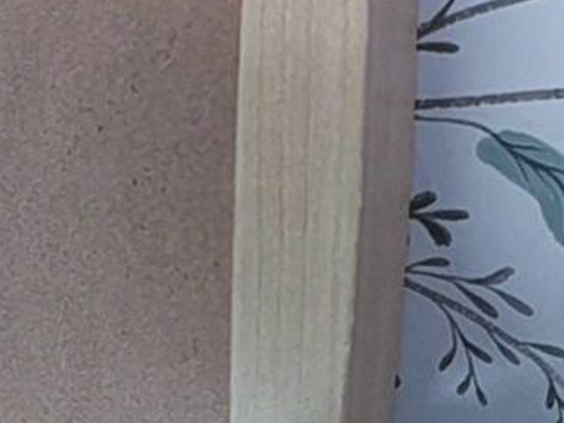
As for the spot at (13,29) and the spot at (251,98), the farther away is the spot at (13,29).
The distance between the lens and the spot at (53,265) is 13 centimeters.
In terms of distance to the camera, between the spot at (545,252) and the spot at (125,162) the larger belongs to the spot at (125,162).
